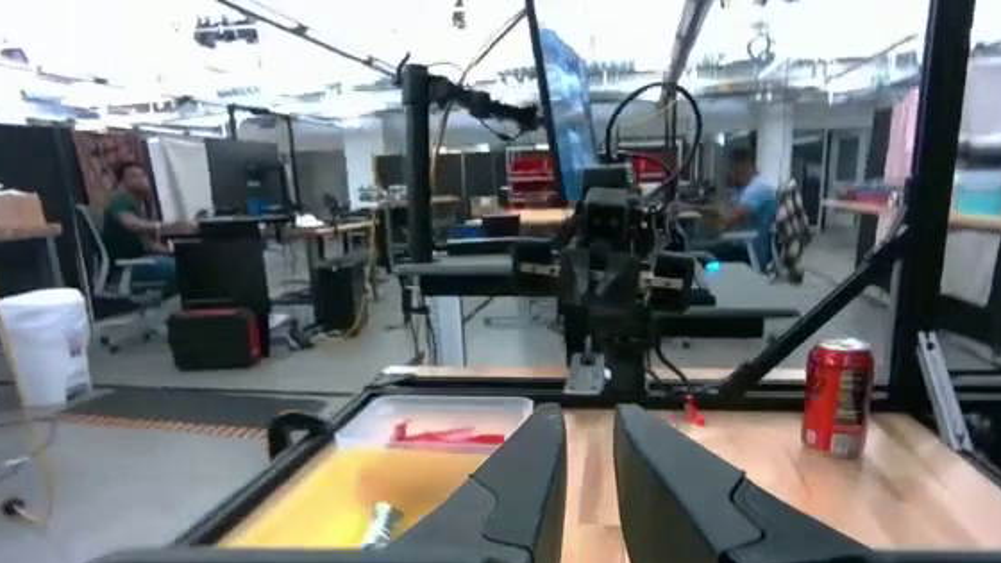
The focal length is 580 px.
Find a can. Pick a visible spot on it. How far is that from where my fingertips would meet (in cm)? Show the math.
Where the fingertips would meet: at (591, 428), depth ≈ 11.0 cm
Can: at (841, 360), depth ≈ 60.0 cm
Ahead = object depth - fingertip depth = 60.0 - 11.0 = 49.0 cm
Right of the fingertips ≈ 30.6 cm
Down from the fingertips ≈ 1.5 cm
Distance = √(ahead² + right² + down²) = √(49.0² + 30.6² + 1.5²) = 57.8 cm
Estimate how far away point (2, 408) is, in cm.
338.2
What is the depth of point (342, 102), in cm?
500.9
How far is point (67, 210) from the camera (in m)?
4.094
